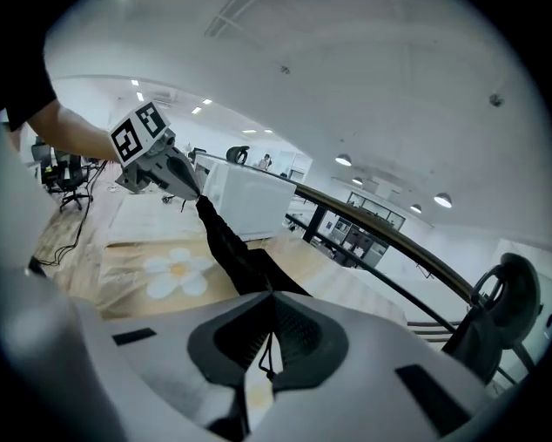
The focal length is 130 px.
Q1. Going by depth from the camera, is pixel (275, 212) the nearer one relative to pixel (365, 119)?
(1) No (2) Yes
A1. 2

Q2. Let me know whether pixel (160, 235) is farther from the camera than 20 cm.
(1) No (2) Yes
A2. 2

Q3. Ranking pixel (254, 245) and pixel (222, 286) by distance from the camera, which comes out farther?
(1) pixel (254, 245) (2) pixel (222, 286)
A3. 1

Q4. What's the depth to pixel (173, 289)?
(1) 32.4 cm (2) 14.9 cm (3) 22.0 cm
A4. 3

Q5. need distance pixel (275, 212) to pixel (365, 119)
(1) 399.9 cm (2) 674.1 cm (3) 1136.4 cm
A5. 1

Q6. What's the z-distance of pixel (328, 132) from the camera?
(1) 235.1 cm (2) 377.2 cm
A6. 2

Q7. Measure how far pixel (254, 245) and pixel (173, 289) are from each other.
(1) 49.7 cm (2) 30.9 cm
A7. 2

